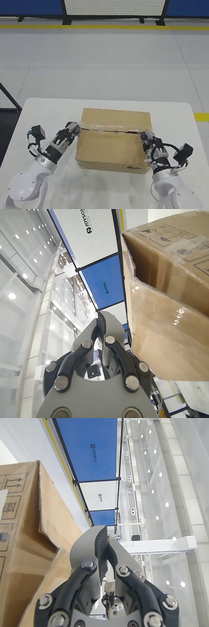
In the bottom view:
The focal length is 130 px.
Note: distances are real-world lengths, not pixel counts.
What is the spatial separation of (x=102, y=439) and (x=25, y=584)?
262.3 centimetres

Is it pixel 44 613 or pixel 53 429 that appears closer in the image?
pixel 44 613

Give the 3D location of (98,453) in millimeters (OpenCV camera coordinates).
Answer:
(-122, -1295, 2543)

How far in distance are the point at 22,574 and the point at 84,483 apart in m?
3.312

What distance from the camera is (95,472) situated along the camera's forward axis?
9.679 ft

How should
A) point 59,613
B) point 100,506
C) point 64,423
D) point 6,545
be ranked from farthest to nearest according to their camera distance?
1. point 100,506
2. point 64,423
3. point 6,545
4. point 59,613

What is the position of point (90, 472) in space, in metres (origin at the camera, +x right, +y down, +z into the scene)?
(-0.319, -1.102, 2.960)

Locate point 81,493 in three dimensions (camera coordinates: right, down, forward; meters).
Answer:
(-0.606, -0.797, 3.583)

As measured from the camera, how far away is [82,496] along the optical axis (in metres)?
3.692

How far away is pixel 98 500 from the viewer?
3935 mm

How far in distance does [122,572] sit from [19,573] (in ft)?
0.409

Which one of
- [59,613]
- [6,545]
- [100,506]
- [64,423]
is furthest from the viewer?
[100,506]

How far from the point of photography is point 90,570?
8.6 centimetres

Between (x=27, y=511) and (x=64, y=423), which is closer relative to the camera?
(x=27, y=511)

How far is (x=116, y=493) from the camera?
3.684 metres

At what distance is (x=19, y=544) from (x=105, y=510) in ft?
14.389

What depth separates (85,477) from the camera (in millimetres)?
3101

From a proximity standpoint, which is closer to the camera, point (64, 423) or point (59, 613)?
point (59, 613)

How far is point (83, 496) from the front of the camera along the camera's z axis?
12.185ft

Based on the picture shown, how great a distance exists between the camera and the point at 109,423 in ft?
6.789

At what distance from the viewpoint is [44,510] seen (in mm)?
179

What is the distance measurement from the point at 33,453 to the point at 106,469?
5.235 ft

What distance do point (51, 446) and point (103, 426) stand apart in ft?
2.845
